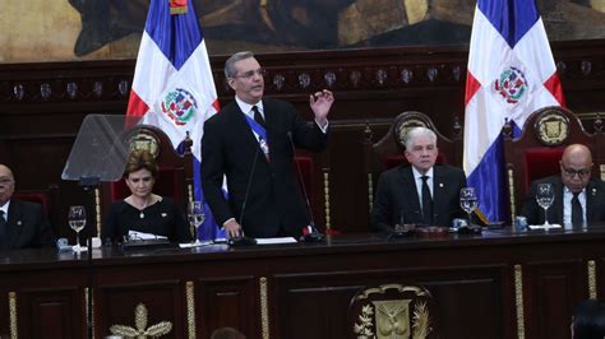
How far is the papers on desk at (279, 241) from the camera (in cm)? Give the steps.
Edges: (255, 242), (297, 240)
Actual span ~ 20.9 cm
Span in the image = sqrt((297 - 255)**2 + (242 - 240)**2) = 42 px
Focal length ~ 2360 px
Distance from the camera = focal length * actual span / span in the image = 2360 * 20.9 / 42 = 1174.4 cm
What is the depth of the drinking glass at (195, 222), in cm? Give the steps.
Edges: (196, 200), (196, 243)
Actual span ~ 21.2 cm
Span in the image = 243 - 200 = 43 px
Distance from the camera = focal length * actual span / span in the image = 2360 * 21.2 / 43 = 1163.5 cm
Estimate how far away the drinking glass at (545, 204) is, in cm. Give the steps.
Edges: (548, 183), (544, 227)
Actual span ~ 23.2 cm
Span in the image = sqrt((548 - 544)**2 + (227 - 183)**2) = 44 px
Distance from the camera = focal length * actual span / span in the image = 2360 * 23.2 / 44 = 1244.4 cm
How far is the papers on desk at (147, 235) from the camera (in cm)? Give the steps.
Edges: (127, 236), (166, 236)
Actual span ~ 21.1 cm
Span in the image = 166 - 127 = 39 px
Distance from the camera = focal length * actual span / span in the image = 2360 * 21.1 / 39 = 1276.8 cm
